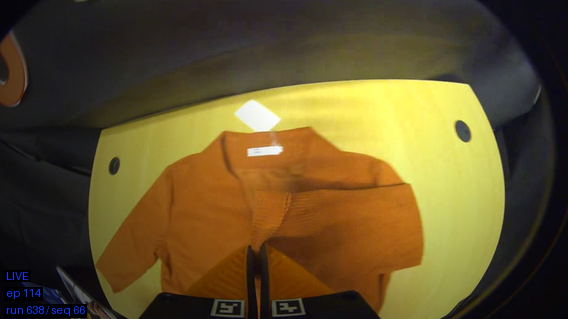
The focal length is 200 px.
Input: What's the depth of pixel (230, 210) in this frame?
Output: 297 millimeters
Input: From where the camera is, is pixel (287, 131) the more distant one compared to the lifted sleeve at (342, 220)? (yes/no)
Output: Yes
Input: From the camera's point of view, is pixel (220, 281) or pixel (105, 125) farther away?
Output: Pixel (105, 125)
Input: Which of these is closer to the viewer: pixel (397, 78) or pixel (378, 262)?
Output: Pixel (378, 262)
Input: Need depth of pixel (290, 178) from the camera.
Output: 311 millimeters
